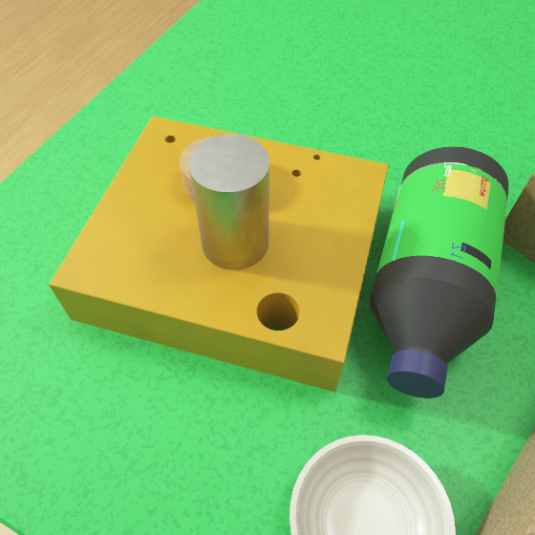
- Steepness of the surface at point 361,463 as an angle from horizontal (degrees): 44
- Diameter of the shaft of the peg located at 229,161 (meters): 0.041
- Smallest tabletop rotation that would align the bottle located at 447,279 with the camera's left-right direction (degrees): 71
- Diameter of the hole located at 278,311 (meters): 0.024
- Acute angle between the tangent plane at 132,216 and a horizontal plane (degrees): 0
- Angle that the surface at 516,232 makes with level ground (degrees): 90
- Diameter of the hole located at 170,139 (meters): 0.008
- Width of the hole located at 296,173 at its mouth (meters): 0.006
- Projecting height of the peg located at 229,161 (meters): 0.068
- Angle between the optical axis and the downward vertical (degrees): 34
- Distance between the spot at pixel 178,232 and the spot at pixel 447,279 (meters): 0.161
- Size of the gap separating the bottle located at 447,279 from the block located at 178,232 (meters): 0.007
